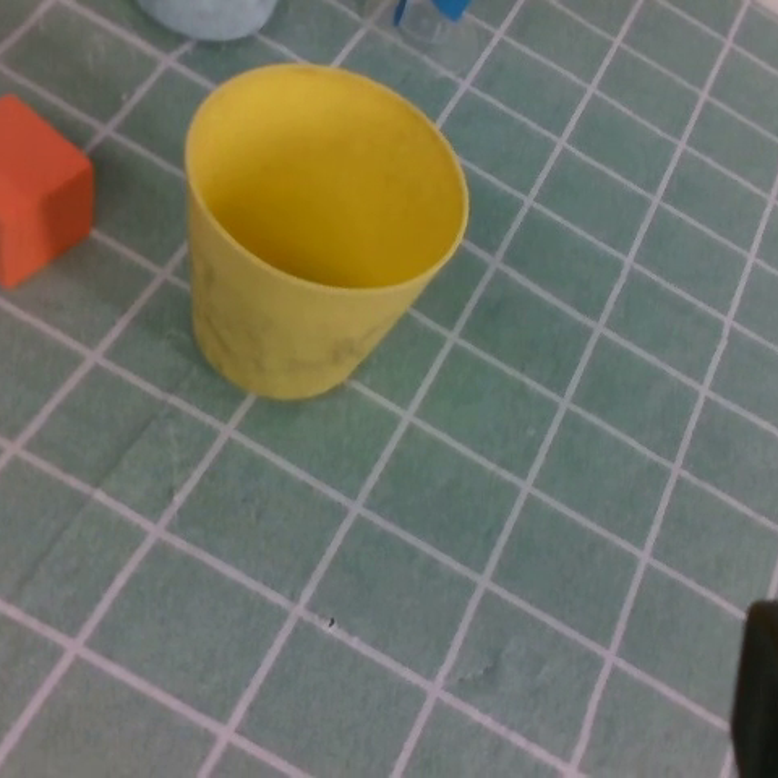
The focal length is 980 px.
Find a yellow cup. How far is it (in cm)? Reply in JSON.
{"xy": [321, 243], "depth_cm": 34.2}
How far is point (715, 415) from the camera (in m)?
0.397
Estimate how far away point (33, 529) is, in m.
0.289
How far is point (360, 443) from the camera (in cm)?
33.7
